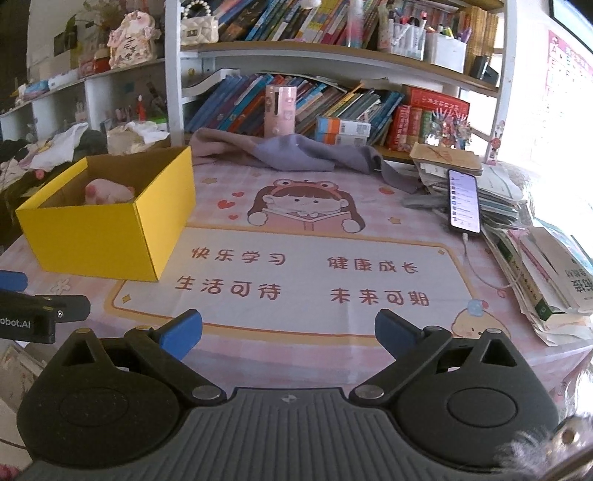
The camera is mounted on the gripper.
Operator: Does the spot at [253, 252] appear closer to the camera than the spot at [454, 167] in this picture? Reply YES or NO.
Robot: YES
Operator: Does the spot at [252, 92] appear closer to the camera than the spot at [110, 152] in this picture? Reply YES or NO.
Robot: NO
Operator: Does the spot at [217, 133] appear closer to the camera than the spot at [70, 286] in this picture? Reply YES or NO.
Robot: NO
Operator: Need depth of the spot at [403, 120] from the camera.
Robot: 28.0 in, roughly.
